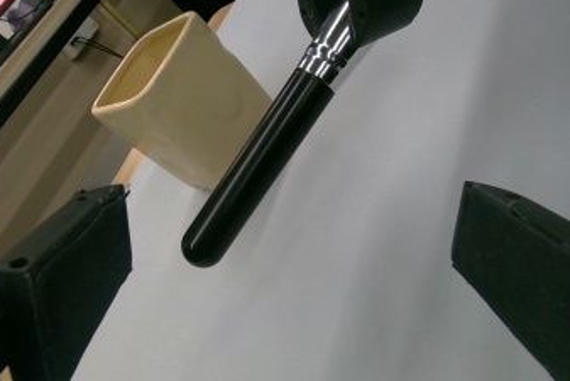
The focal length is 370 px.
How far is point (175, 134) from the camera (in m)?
0.236
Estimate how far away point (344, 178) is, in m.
0.233
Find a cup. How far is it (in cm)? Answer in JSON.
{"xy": [183, 102], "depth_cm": 22.7}
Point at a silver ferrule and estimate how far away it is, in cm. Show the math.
Position in the image: (330, 49)
Edges: (319, 33), (352, 53)
Size in the image = √((352 - 319)² + (53 - 33)²) = 39 px
Physical size ≈ 1.4 cm
Distance = focal length · physical size / size in the image = 370 · 1.4 / 39 = 13.3 cm
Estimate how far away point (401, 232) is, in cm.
19.0
